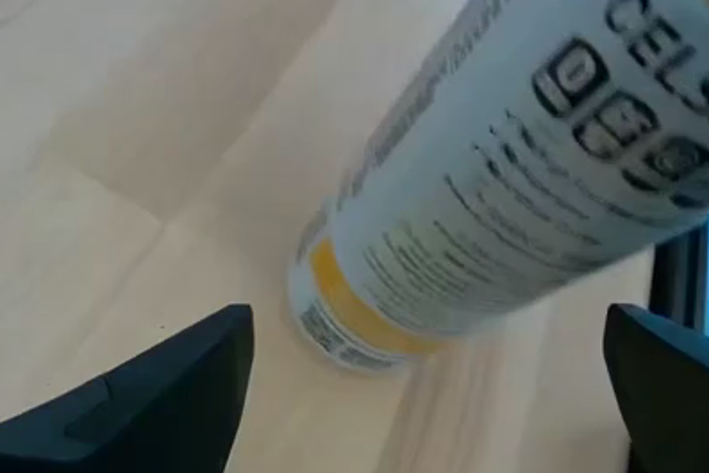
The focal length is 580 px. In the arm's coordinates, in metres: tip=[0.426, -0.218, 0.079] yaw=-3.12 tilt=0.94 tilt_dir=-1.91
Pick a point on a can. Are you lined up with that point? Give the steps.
Can: at (688, 45)
Where the gripper would land, going straight down: (287, 410)
Error right in the image ~ -0.001 m
Error up in the image ~ 0.014 m
Image right, in the arm's axes = (cos(yaw), sin(yaw)) = (cos(-3.12), sin(-3.12)) = (-1.000, -0.022)
Image up, in the arm's axes = (-sin(yaw), cos(yaw)) = (0.022, -1.000)
Move = error right * image right + error up * image up = -0.001 * (-1.000, -0.022) + 0.014 * (0.022, -1.000) = (0.001, -0.014) m
Target = tip + move = (0.426, -0.218) + (0.001, -0.014) = (0.427, -0.232) m
Length of the move = sqrt(0.001**2 + (-0.014)**2) = 0.014 m
Lined up (within 0.02 m)? 0.014 < 0.02, so yes
